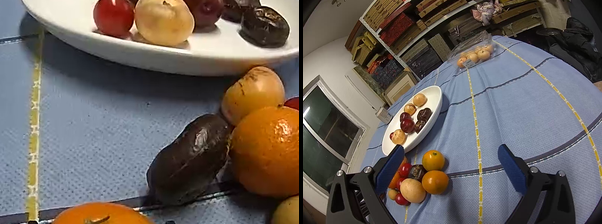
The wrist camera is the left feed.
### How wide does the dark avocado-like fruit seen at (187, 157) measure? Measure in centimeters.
2.4

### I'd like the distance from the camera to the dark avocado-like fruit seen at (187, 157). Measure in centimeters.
12.4

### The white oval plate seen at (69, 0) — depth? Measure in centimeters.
27.7

